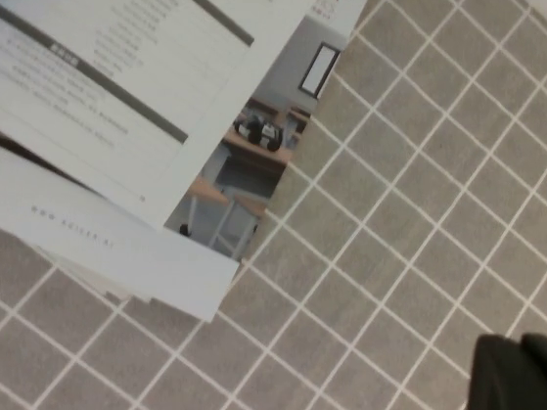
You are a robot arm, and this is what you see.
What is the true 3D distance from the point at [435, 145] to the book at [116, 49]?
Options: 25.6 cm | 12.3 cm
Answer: 25.6 cm
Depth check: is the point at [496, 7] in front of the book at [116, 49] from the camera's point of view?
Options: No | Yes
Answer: No
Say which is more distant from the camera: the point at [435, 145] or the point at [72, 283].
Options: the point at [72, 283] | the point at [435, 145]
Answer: the point at [435, 145]
